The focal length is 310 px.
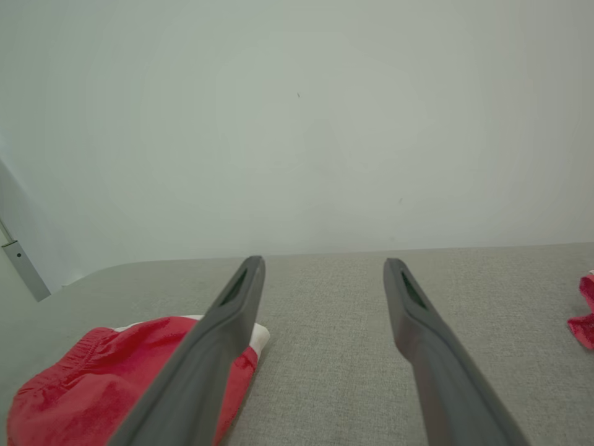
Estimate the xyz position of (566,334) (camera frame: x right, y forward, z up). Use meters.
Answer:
(0.207, 0.208, -0.086)

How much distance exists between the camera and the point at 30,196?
1037 millimetres

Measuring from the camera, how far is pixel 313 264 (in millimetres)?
420

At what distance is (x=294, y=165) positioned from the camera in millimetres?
668

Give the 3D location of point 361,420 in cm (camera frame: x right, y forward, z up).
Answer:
(4.1, 19.1, -12.9)

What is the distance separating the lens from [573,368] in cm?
18.2

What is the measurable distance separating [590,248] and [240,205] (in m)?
0.664

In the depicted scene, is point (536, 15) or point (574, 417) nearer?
point (574, 417)

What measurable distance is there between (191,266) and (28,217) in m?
0.920

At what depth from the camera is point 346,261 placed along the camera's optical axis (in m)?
0.414

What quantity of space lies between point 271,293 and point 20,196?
1.131m

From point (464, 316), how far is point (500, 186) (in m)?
0.400

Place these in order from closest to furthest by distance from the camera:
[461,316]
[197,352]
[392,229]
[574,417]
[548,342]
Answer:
[197,352], [574,417], [548,342], [461,316], [392,229]

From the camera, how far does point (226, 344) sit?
7.9 cm

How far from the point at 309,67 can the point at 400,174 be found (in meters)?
0.273

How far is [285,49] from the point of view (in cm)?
57.6

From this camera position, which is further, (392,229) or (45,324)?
(392,229)

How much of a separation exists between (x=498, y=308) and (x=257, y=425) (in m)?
0.219

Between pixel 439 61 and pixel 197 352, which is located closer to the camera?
pixel 197 352

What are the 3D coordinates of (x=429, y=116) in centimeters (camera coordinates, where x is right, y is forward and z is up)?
(24.1, 53.1, 19.4)

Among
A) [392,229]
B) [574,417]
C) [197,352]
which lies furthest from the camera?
[392,229]

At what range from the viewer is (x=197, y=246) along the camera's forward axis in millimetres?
873

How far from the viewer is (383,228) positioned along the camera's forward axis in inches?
25.76
